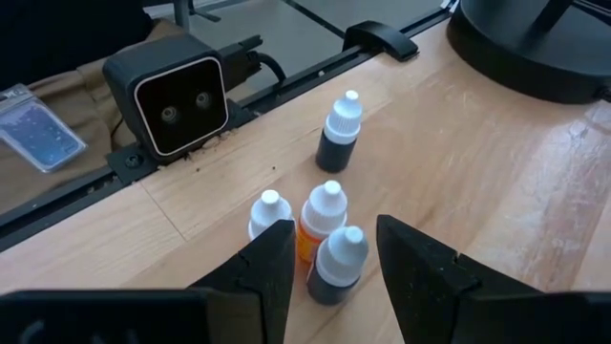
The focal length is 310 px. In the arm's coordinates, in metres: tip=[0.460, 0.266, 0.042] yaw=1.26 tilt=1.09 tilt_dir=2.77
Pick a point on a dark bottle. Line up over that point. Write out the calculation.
Dark bottle: at (340, 265)
Where the gripper would land: (336, 228)
Error right in the picture ≈ 0.001 m
Error up in the picture ≈ -0.012 m
Picture right, in the arm's axes = (cos(yaw), sin(yaw)) = (cos(1.26), sin(1.26)) = (0.306, 0.952)
Picture up, in the arm's axes = (-sin(yaw), cos(yaw)) = (-0.952, 0.306)
Move = error right × picture right + error up × picture up = 0.001 × (0.306, 0.952) + (-0.012) × (-0.952, 0.306) = (0.012, -0.003) m
New position = tip + move = (0.460, 0.266) + (0.012, -0.003) = (0.472, 0.263) m
Distance to move = √(0.012² + (-0.003)²) = 0.012 m
Lined up before the move (within 0.02 m)? 0.012 < 0.02, so yes
